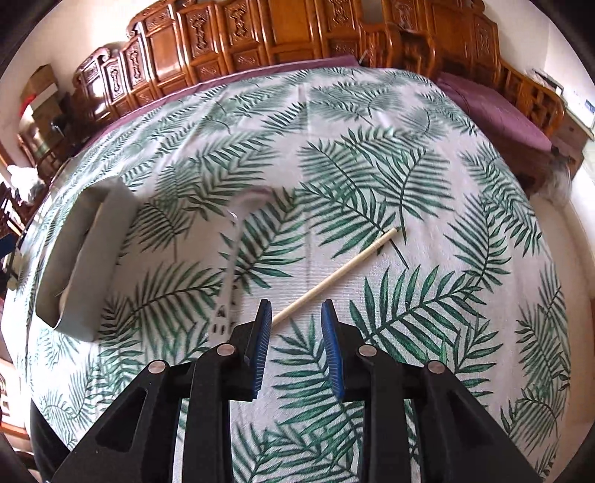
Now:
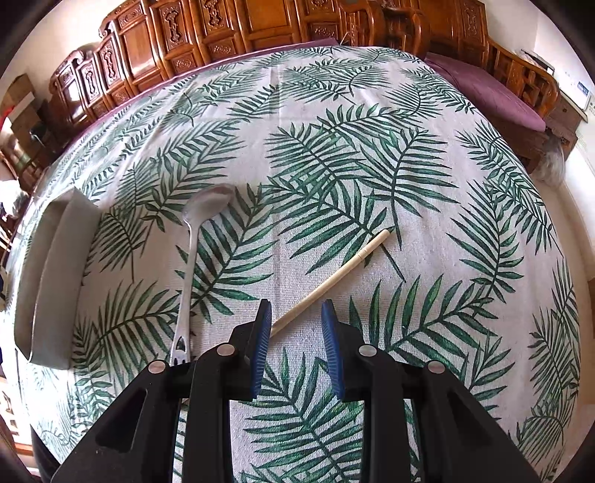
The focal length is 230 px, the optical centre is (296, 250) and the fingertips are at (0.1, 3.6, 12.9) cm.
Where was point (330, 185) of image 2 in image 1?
[351, 192]
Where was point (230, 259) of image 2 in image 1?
[268, 245]
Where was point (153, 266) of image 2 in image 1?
[196, 249]
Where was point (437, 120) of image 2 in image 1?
[442, 141]
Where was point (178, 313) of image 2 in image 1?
[221, 287]
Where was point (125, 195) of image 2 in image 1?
[165, 189]
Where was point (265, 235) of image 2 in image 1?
[299, 228]
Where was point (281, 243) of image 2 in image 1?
[312, 234]
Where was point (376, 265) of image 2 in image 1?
[385, 254]
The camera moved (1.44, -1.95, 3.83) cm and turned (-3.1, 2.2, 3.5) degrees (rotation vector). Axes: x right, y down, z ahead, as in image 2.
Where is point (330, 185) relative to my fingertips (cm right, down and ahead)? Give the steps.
Same point in image 1: (351, 192)
Lens distortion: small
Without the rotation = (351, 192) rotated by (3.1, -2.2, -3.5) degrees = (338, 176)
Shift in y = 176 - 185 = -9 px, too small to triangulate
Depth ≈ 16.9 cm
Right of the camera ≈ 2.6 cm
Down from the camera ≈ -5.0 cm
From the fingertips = (right, down, depth) - fingertips = (2.6, -5.0, 16.9) - (0.1, 3.6, 12.9) = (2.5, -8.6, 4.0) cm
Would the fingertips close on that exact spot? no
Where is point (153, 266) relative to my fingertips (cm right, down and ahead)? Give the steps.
Same point in image 1: (196, 249)
Lens distortion: too large to triangulate
Depth ≈ 15.9 cm
Right of the camera ≈ -11.5 cm
Down from the camera ≈ 1.3 cm
From the fingertips = (right, down, depth) - fingertips = (-11.5, 1.3, 15.9) - (0.1, 3.6, 12.9) = (-11.6, -2.3, 3.0) cm
Would the fingertips close on that exact spot? no
